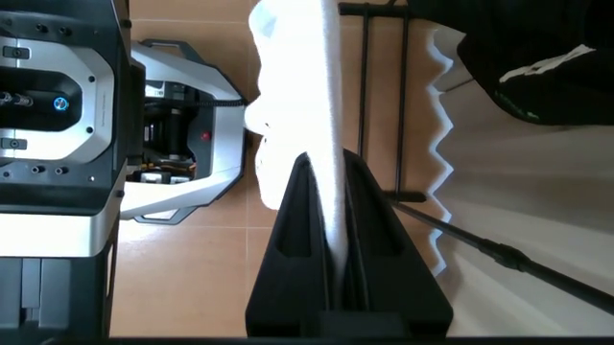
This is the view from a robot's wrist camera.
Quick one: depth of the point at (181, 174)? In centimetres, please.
102.2 cm.
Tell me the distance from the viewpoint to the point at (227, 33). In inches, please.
48.5 in.
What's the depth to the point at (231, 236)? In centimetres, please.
126.5 cm.
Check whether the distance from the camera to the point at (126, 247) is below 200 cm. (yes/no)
Yes.
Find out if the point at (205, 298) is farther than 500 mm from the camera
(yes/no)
Yes.
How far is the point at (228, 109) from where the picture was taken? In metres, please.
1.001 m.
